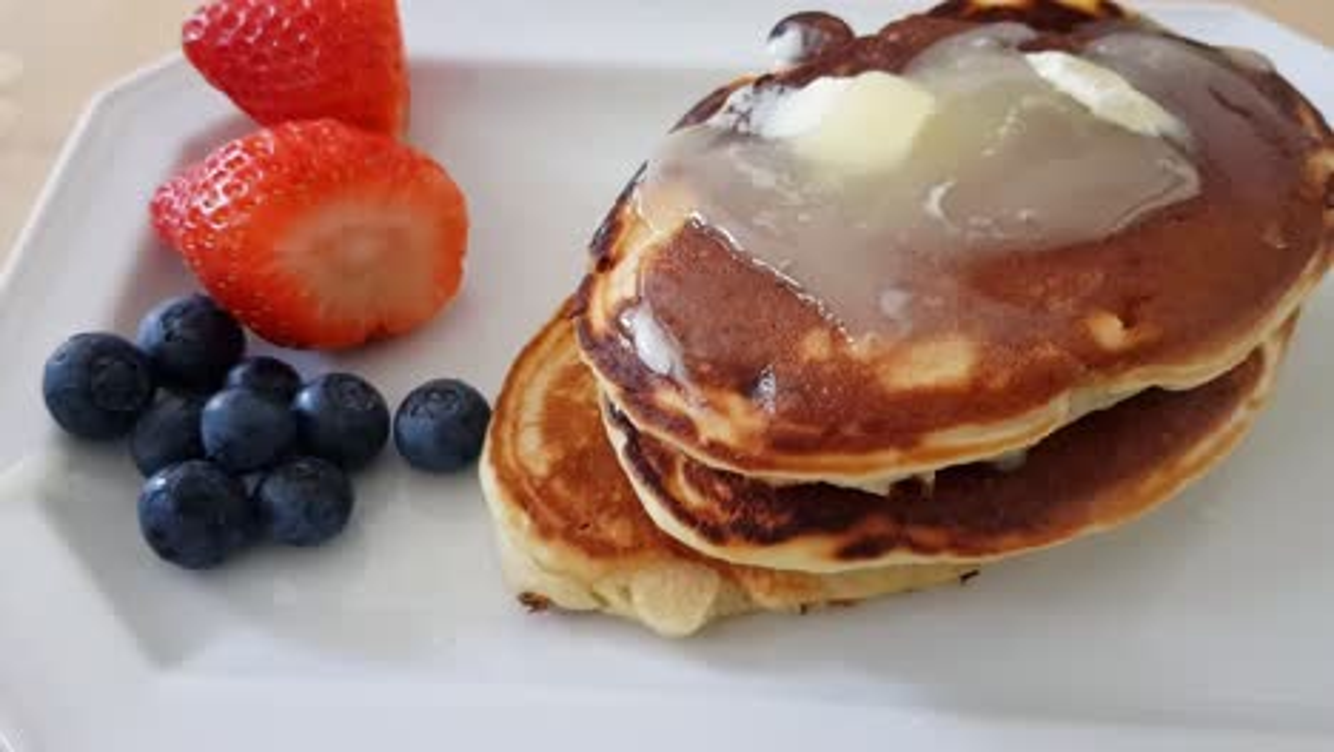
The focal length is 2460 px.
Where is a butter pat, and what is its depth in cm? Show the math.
Location: (853, 121)
Edge pixels: (762, 129), (933, 112)
Size in the image = √((933 − 762)² + (129 − 112)²) = 172 px
Physical size ≈ 2.2 cm
Depth = focal length × physical size / size in the image = 2460 × 2.2 / 172 = 31.5 cm
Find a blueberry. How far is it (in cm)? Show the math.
Location: (195, 514)
Edge pixels: (141, 499), (257, 531)
Size in the image = √((257 − 141)² + (531 − 499)²) = 120 px
Physical size ≈ 1.5 cm
Depth = focal length × physical size / size in the image = 2460 × 1.5 / 120 = 30.8 cm
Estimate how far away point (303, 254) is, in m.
0.339
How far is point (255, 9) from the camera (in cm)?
36.2
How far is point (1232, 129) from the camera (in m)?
0.316
